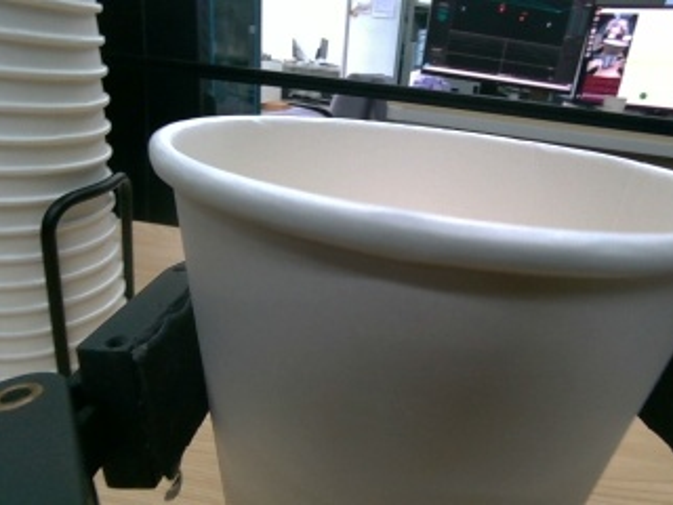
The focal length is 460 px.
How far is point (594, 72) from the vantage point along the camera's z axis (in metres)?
1.670

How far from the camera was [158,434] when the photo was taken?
71mm

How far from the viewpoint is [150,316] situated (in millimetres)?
73

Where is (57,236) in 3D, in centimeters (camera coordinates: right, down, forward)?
(-13.4, -0.8, 23.1)

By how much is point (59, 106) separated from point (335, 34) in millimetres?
4826

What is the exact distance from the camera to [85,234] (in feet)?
0.802

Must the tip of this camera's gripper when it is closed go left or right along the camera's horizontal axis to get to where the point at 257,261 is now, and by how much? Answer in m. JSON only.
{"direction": "left", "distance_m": 0.027}

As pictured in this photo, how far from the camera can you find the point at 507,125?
1.411 metres

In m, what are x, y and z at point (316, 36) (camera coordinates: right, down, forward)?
(-0.189, -2.150, 4.575)

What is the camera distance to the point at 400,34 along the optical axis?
4.484m

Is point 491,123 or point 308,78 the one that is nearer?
point 308,78

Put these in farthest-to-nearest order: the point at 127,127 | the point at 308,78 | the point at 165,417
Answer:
1. the point at 127,127
2. the point at 308,78
3. the point at 165,417

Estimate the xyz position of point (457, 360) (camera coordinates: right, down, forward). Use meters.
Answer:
(0.013, 0.011, 0.047)

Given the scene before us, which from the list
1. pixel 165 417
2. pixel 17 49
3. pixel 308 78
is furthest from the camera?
pixel 308 78

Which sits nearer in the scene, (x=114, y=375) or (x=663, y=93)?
(x=114, y=375)

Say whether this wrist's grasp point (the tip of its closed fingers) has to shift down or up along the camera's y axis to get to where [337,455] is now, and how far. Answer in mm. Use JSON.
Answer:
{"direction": "down", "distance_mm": 19}

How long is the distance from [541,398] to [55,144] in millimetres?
234

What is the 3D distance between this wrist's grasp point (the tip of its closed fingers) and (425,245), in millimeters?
72

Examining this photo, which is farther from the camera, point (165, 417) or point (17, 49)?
point (17, 49)

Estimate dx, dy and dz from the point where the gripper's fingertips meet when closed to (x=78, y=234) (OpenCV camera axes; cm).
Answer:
(-14.7, -1.6, 13.0)

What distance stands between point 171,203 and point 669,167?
161.0cm

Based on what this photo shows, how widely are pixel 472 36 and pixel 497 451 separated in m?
1.873

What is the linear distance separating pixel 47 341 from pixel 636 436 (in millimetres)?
344

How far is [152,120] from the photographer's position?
1.428m

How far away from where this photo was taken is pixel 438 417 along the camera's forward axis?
5.1 centimetres

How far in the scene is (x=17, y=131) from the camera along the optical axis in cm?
20.7

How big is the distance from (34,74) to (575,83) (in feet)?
6.303
